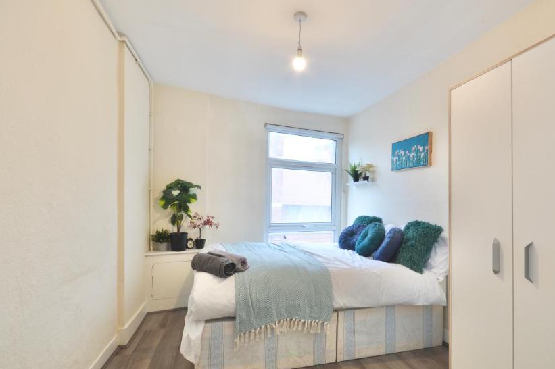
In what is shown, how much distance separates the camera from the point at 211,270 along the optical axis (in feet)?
6.60

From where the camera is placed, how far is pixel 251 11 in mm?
2091

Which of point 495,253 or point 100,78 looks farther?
point 100,78

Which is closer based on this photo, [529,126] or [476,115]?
[529,126]

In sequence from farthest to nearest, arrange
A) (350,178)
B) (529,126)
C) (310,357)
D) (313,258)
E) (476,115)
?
(350,178) → (313,258) → (310,357) → (476,115) → (529,126)

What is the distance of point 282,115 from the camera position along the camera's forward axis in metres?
4.13

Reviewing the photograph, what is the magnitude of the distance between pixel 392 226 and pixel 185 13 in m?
2.80

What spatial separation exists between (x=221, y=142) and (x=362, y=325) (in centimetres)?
282

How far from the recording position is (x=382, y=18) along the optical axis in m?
2.04

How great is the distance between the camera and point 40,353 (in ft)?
4.49

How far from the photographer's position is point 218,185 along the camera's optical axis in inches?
149

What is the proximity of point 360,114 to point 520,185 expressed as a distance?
120 inches

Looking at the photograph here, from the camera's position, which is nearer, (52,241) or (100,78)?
(52,241)

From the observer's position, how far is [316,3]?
6.41ft

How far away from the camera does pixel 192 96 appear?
12.1 ft

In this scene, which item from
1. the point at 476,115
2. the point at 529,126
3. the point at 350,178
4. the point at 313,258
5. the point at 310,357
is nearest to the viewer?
the point at 529,126

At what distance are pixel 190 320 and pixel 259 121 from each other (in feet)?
9.31

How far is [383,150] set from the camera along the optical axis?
344cm

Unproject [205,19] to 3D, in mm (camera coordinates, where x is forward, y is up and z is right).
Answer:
(2218, 1243, -525)

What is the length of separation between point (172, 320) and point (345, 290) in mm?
1940

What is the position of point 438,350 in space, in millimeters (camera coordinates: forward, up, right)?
(2151, -1440, 1398)

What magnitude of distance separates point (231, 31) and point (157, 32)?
0.63 meters

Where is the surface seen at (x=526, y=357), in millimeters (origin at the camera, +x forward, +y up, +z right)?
(1100, -794, 1147)
